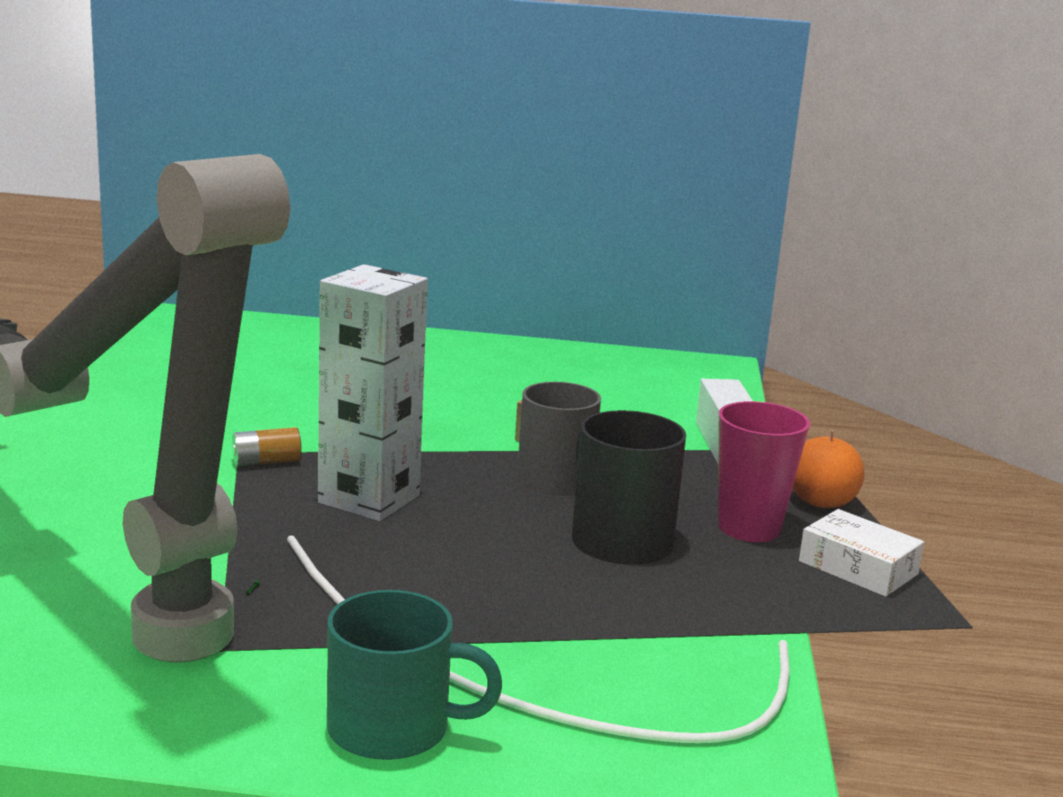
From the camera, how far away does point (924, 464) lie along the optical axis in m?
3.655

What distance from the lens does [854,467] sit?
48.99 inches

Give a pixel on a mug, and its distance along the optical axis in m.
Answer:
(553,435), 1.239 m

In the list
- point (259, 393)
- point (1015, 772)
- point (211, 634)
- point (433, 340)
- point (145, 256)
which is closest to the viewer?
point (145, 256)

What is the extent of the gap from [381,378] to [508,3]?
62.2 cm

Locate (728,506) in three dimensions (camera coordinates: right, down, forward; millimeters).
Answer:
(176, 97, 1194)

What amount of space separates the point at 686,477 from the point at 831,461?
0.492ft

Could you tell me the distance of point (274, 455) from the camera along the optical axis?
1271 millimetres

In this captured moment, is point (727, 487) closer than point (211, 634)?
No

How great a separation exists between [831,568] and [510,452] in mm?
356

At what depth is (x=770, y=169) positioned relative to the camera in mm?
1600

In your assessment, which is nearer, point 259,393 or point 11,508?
point 11,508

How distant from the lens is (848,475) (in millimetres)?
1240

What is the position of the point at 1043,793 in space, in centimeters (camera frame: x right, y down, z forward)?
(88.3, 68.1, 231.2)

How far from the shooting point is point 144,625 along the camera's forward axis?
3.109 ft

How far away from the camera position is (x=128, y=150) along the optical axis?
5.474ft

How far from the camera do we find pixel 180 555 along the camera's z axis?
3.050 ft

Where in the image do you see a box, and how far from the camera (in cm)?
(861, 552), 112.2 cm

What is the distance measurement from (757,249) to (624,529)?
0.617 m
